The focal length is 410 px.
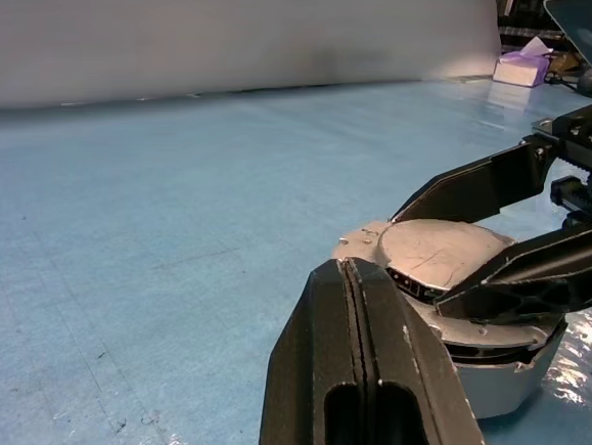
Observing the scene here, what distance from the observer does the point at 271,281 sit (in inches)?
8.54

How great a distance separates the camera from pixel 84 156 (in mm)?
361

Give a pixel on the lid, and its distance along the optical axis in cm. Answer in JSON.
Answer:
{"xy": [439, 252], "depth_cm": 14.5}

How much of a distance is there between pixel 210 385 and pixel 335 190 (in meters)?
0.204

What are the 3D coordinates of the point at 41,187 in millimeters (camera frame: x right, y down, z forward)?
(-190, -26, 301)

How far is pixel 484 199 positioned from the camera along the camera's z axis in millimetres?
170

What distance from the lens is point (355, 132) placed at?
475mm

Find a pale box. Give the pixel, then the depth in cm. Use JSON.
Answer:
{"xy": [521, 68], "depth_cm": 83.9}

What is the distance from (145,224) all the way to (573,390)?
0.244 meters

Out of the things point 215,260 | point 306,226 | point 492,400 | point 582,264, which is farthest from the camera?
point 306,226

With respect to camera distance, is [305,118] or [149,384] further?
[305,118]

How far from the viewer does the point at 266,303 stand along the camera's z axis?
0.659 ft

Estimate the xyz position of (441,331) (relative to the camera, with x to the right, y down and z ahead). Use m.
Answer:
(0.044, 0.033, 0.120)

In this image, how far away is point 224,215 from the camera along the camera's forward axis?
0.912 feet

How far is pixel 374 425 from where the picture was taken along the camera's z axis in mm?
63

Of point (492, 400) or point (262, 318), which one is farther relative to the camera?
point (262, 318)

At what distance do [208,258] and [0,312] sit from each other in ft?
0.324

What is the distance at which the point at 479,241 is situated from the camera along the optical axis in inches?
5.95

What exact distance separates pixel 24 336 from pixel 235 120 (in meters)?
0.369
